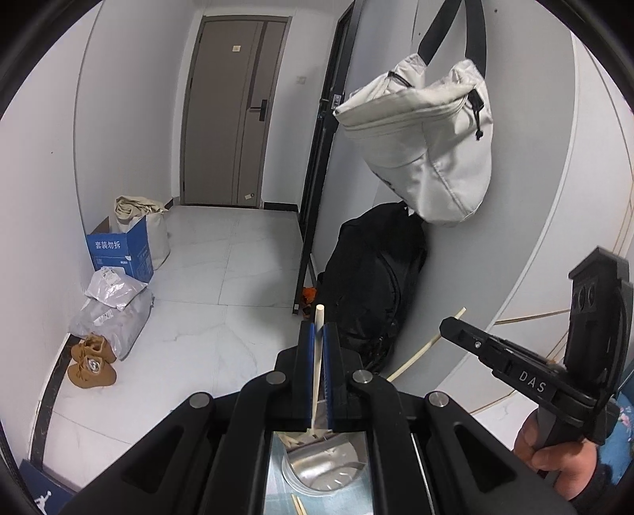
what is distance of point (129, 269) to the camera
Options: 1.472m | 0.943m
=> 0.943m
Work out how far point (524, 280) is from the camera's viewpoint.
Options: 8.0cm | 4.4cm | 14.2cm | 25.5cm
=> 25.5cm
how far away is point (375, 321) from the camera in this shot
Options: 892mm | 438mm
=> 438mm
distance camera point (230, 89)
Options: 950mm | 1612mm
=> 1612mm
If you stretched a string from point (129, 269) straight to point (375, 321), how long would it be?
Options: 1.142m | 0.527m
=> 1.142m
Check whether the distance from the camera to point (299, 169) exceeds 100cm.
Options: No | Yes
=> Yes
